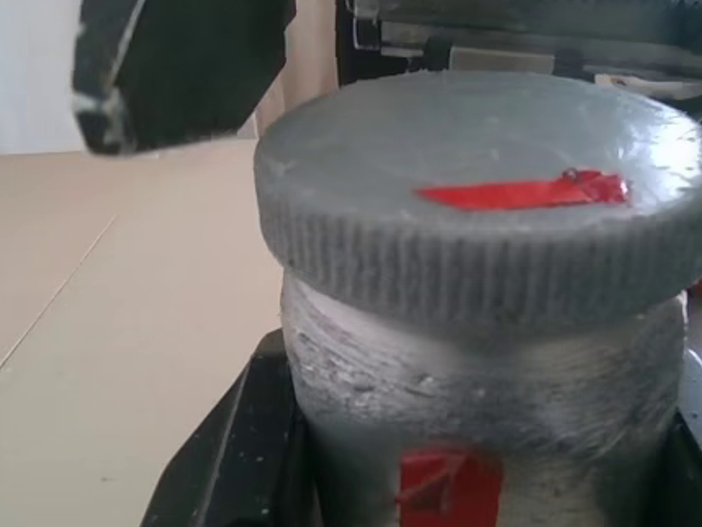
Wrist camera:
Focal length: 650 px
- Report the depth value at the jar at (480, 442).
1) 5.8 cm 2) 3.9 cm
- 1) 5.8 cm
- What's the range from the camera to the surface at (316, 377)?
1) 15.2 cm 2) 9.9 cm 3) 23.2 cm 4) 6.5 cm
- 4) 6.5 cm
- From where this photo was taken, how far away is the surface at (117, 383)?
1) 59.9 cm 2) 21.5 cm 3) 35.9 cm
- 3) 35.9 cm
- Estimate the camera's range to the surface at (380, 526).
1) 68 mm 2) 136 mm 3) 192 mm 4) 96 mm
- 1) 68 mm
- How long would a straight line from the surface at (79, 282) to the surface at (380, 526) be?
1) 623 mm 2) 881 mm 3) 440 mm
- 3) 440 mm
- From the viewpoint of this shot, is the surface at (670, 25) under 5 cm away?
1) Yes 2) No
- 2) No
